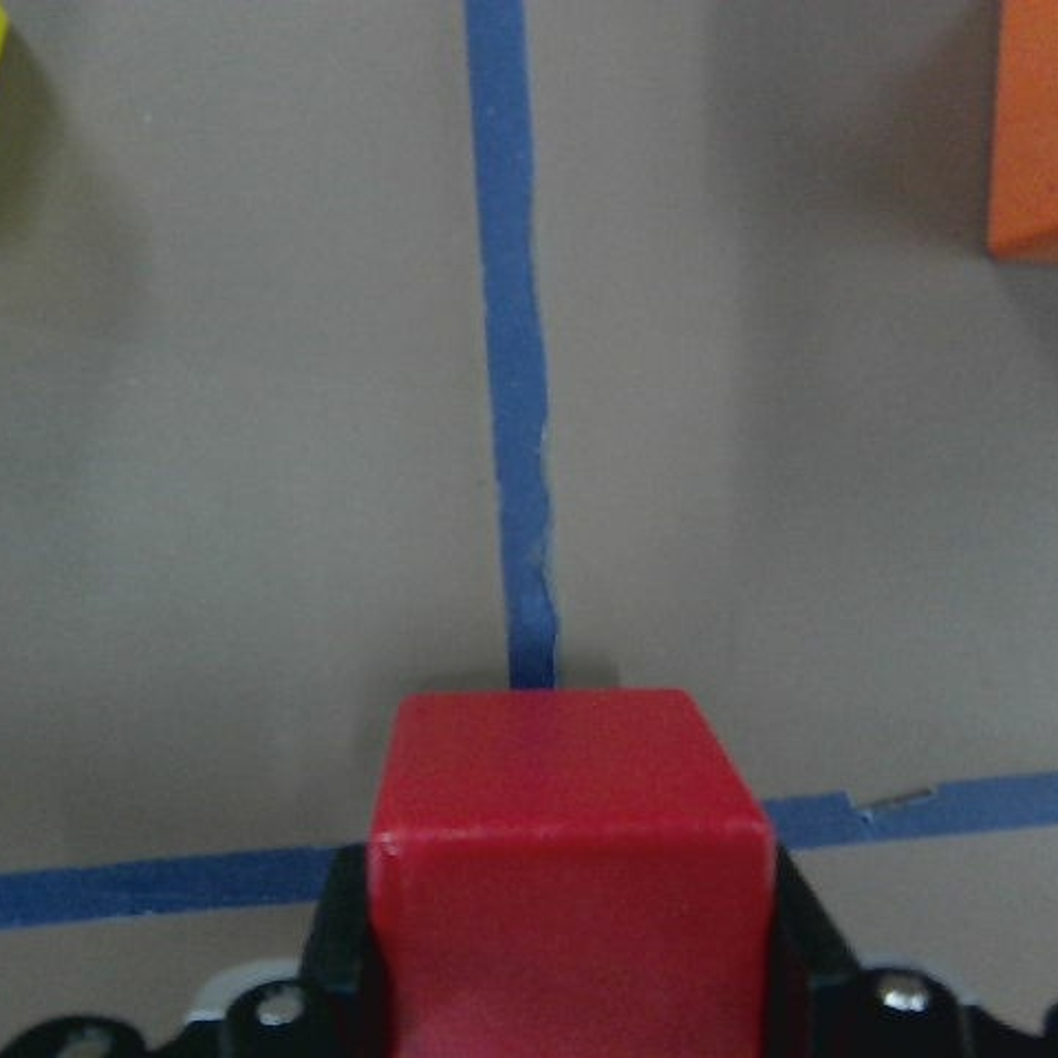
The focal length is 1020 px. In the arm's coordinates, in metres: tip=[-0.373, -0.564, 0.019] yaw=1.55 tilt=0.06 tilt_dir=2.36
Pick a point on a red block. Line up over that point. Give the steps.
Red block: at (571, 849)
Going straight down, the gripper lands at: (554, 898)
Offset right in the image ≈ -0.001 m
Offset up in the image ≈ 0.021 m
Image right, in the arm's axes = (cos(yaw), sin(yaw)) = (cos(1.55), sin(1.55)) = (0.021, 1.000)
Image up, in the arm's axes = (-sin(yaw), cos(yaw)) = (-1.000, 0.021)
Move = offset right * image right + offset up * image up = -0.001 * (0.021, 1.000) + 0.021 * (-1.000, 0.021) = (-0.021, -0.001) m
Goal = tip + move = (-0.373, -0.564) + (-0.021, -0.001) = (-0.394, -0.565) m
Length of the move = sqrt((-0.021)^2 + (-0.001)^2) = 0.021 m
Already lined up (within 0.02 m)? 0.021 >= 0.02, so no
